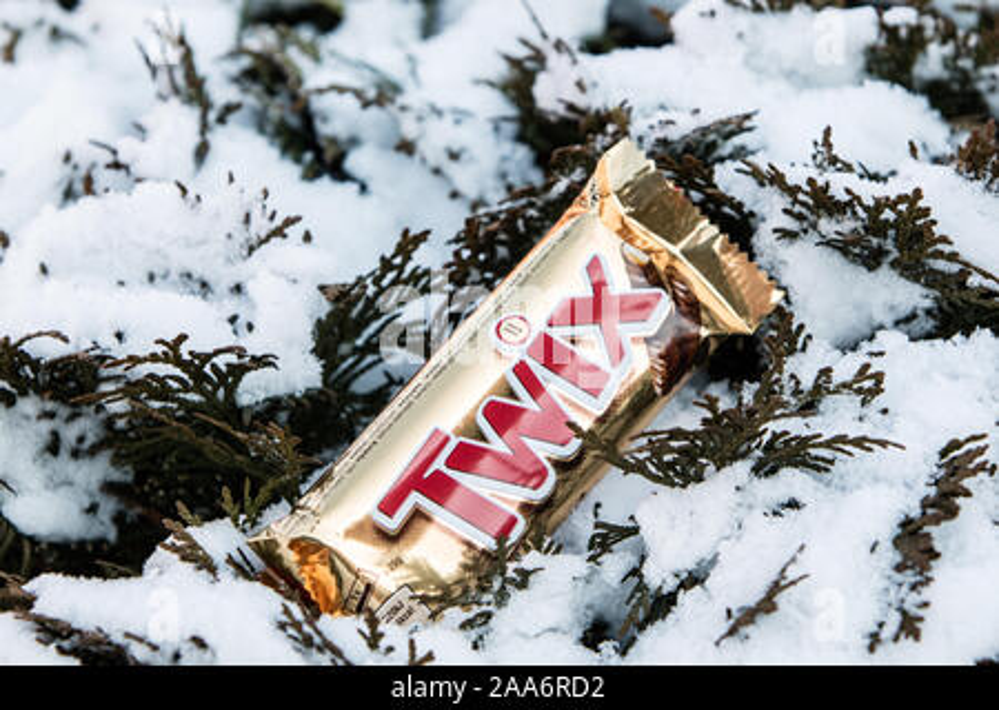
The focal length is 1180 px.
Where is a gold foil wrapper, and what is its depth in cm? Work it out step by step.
Pixel: (522, 398)
Edges: (314, 597), (704, 220)
Apparent size = √((704 - 314)² + (597 - 220)²) = 542 px
Actual size ≈ 13.1 cm
Distance = focal length · actual size / apparent size = 1180 · 13.1 / 542 = 28.5 cm
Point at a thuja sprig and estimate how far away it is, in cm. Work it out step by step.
Pixel: (753, 422)
Edges: (609, 462), (882, 380)
Apparent size = √((882 - 609)² + (462 - 380)²) = 285 px
Actual size ≈ 6.6 cm
Distance = focal length · actual size / apparent size = 1180 · 6.6 / 285 = 27.3 cm
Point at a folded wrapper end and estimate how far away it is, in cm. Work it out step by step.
Pixel: (682, 240)
Edges: (600, 160), (762, 318)
Apparent size = √((762 - 600)² + (318 - 160)²) = 226 px
Actual size ≈ 5.6 cm
Distance = focal length · actual size / apparent size = 1180 · 5.6 / 226 = 29.2 cm
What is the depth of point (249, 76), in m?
0.377
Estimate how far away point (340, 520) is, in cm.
27.8
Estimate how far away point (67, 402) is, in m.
0.304
